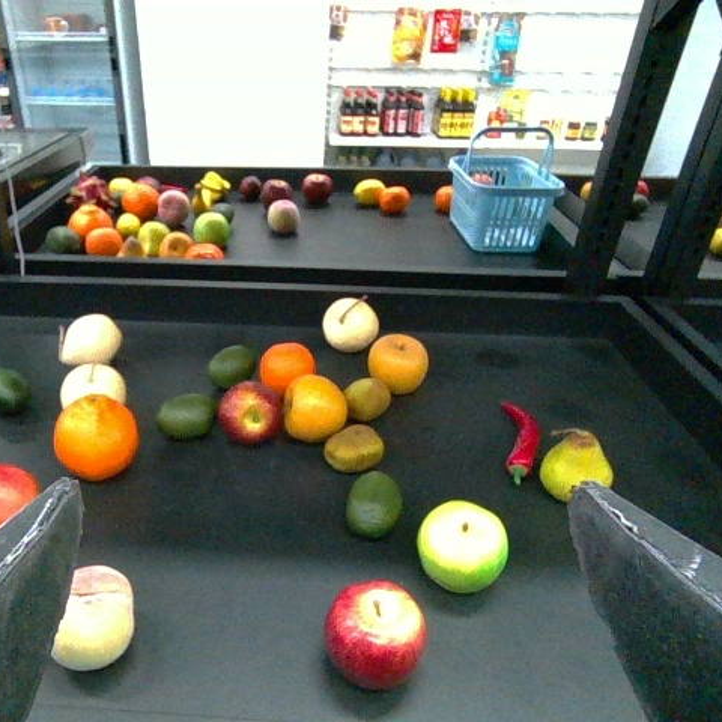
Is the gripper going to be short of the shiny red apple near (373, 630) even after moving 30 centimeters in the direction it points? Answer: No.
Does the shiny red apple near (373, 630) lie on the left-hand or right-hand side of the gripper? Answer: Right.
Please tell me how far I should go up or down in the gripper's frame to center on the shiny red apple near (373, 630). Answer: Down: 35.0 centimeters.
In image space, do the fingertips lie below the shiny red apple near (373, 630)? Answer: No.
